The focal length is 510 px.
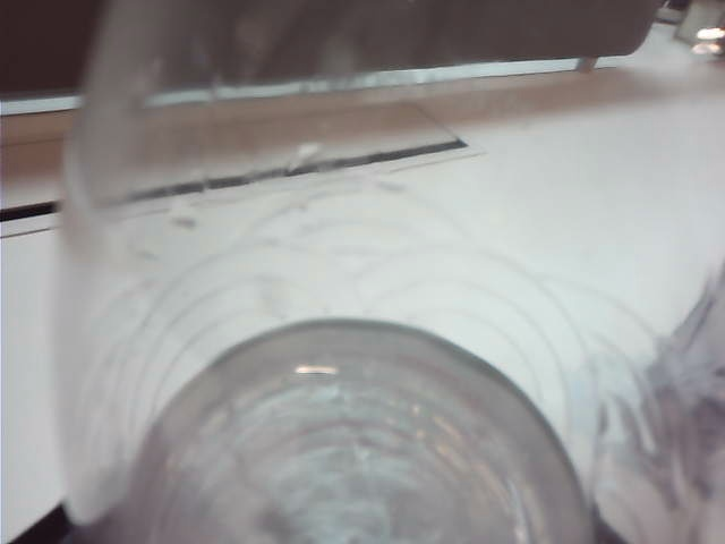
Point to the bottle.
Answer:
[364,442]

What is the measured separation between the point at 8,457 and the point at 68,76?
310mm

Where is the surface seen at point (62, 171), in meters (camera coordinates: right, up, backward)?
(-0.211, 0.069, -0.352)

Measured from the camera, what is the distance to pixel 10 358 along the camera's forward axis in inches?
9.18

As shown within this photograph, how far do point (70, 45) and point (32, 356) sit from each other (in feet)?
0.857

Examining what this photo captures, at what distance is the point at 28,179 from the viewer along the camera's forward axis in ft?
1.115

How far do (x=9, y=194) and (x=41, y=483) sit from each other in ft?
0.695

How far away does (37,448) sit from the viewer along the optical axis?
20.4 cm

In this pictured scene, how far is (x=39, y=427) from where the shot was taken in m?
0.210

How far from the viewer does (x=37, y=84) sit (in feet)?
1.273

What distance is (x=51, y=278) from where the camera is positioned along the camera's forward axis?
0.907 feet

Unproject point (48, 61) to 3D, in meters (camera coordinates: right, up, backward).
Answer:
(-0.240, 0.157, -0.381)

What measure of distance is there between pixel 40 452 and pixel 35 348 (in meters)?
0.058

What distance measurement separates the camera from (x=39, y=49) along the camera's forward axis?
14.66 inches

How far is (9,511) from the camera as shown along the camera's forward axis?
18.4cm

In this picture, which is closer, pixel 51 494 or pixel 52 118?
pixel 51 494
